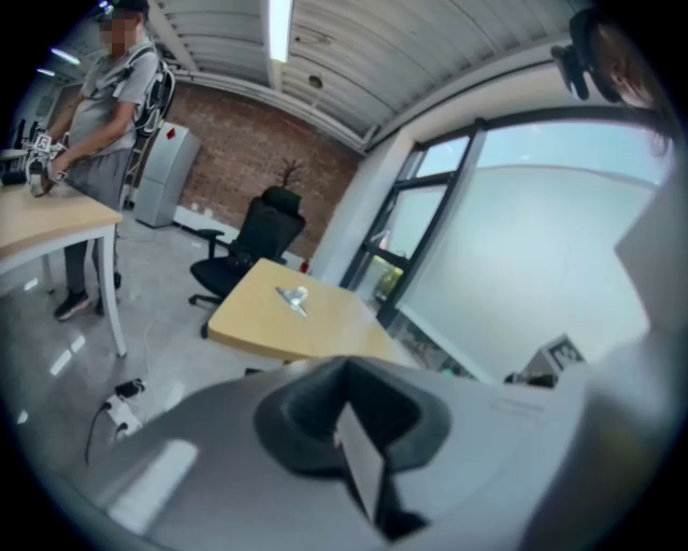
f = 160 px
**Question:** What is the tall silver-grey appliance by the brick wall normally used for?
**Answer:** It looks like a refrigerator, which is used to keep food and drinks cold.

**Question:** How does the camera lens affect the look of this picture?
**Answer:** The wide fisheye view bends straight lines and leaves the corners dark.

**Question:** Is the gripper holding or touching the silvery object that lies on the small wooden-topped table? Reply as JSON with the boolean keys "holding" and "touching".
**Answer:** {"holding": false, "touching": false}

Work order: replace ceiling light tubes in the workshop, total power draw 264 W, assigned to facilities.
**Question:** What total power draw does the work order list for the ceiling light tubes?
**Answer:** 264 W

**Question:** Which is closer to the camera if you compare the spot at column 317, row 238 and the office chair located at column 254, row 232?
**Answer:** office chair located at column 254, row 232

